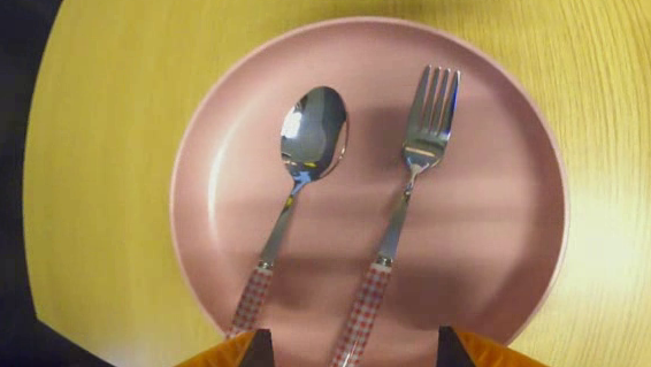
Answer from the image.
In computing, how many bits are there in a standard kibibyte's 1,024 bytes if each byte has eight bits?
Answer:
There are 8,192 bits in a kibibyte.
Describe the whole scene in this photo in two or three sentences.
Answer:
A round pink plate sits on a yellowish wood-grain table, with a metal spoon on the left and a metal fork on the right, both with red-and-white checked handles. Two gripper fingers in orange and black show at the bottom edge of the photo.
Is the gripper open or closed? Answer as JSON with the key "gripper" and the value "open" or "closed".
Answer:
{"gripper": "open"}
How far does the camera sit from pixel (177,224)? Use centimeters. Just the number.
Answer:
21.1
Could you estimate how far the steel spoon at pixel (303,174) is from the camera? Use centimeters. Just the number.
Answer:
20.3
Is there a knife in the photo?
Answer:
No, there is no knife in view.
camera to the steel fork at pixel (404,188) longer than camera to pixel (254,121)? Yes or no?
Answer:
no
